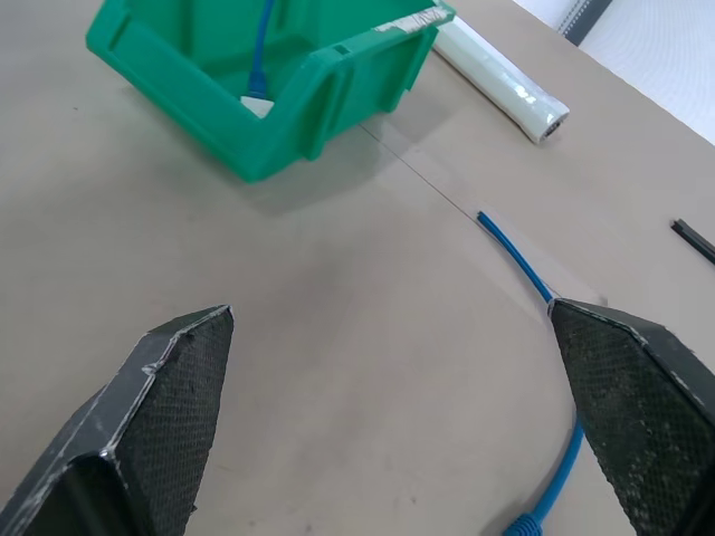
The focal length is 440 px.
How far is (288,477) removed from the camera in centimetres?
16.6

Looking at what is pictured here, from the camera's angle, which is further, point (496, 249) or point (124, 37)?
point (496, 249)

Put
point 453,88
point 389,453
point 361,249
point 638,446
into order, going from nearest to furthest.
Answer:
point 638,446, point 389,453, point 361,249, point 453,88

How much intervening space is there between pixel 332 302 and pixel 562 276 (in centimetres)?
16.8

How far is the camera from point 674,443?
62 millimetres

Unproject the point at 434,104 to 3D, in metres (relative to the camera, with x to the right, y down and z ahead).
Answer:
(0.071, -0.138, 0.374)

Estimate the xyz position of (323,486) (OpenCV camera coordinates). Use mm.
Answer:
(-11, 85, 170)

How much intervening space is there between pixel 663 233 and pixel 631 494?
37.9cm

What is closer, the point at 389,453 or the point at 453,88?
the point at 389,453

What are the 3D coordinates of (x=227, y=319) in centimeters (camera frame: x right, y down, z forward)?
(-2.7, 1.2, 9.6)

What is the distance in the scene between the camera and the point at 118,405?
0.201ft

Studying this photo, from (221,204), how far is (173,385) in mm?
177

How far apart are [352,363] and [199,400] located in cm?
12.9

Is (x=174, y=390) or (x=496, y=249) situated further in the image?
(x=496, y=249)

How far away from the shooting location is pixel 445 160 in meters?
0.331

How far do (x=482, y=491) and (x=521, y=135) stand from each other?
0.312 metres

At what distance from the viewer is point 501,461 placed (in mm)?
200

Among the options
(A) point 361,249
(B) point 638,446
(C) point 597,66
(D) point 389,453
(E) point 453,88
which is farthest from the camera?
(C) point 597,66

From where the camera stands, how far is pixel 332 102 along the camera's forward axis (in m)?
0.217

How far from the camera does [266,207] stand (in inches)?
9.61

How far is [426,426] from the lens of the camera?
199 mm

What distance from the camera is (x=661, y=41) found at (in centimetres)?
70.1

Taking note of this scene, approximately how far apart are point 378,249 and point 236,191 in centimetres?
8.6
